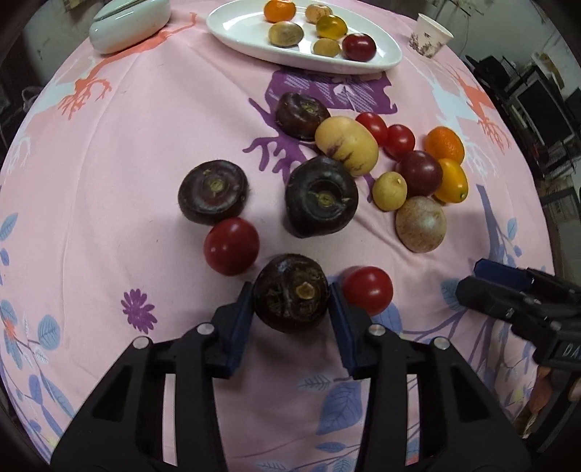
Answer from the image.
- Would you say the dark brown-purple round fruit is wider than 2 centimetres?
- Yep.
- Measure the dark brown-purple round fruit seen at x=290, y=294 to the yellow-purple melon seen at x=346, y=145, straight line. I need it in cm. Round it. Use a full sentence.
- Measured point to point, the dark brown-purple round fruit and the yellow-purple melon are 9 centimetres apart.
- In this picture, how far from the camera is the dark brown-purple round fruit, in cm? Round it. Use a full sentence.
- The distance between the camera and the dark brown-purple round fruit comes out to 11 centimetres.
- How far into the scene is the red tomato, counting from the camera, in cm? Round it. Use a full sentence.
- The distance from the camera to the red tomato is 11 centimetres.
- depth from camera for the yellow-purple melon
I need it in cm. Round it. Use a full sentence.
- The yellow-purple melon has a depth from the camera of 12 centimetres.
